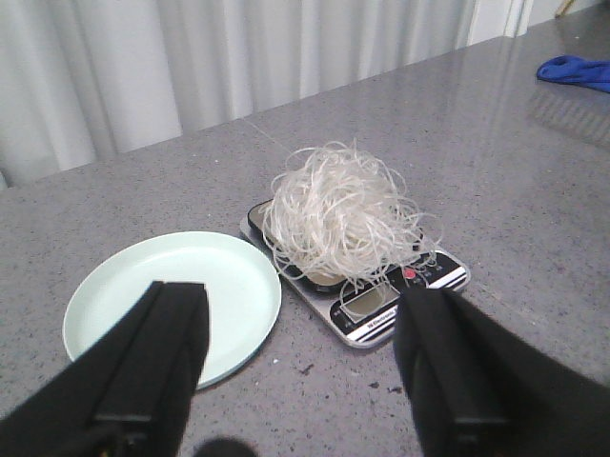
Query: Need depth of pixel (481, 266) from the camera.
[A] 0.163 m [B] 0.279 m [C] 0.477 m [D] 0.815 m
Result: [C] 0.477 m
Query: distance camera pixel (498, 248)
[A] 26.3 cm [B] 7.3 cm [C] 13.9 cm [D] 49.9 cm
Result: [D] 49.9 cm
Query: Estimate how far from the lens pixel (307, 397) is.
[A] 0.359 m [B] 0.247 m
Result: [A] 0.359 m
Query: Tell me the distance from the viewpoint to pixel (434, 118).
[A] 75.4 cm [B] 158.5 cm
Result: [A] 75.4 cm
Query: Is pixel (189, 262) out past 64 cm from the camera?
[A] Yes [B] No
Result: [B] No
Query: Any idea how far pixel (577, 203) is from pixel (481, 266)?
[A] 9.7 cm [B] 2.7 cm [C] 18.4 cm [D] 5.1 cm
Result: [C] 18.4 cm
